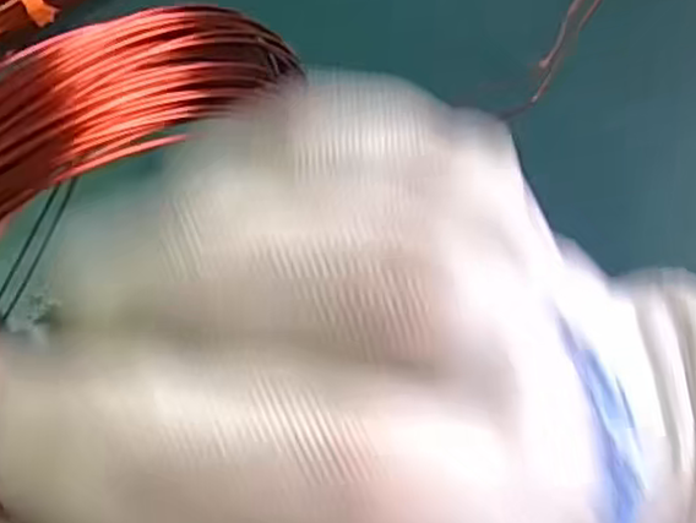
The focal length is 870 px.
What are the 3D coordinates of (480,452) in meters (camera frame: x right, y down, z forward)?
(0.015, 0.022, 0.106)

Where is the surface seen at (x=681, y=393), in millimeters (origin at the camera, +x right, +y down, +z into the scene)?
(61, 24, 172)

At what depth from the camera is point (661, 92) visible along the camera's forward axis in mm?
381

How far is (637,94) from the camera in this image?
0.386 m

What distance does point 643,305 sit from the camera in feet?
0.604

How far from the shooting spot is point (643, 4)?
14.76 inches

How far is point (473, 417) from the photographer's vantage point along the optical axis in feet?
0.354

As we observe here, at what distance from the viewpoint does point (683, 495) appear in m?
0.167

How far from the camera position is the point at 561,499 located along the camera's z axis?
0.386ft

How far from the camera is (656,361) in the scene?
176mm

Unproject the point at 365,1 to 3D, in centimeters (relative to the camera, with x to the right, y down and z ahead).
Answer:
(0.7, -10.7, 35.2)

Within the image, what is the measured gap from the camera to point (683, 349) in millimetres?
179
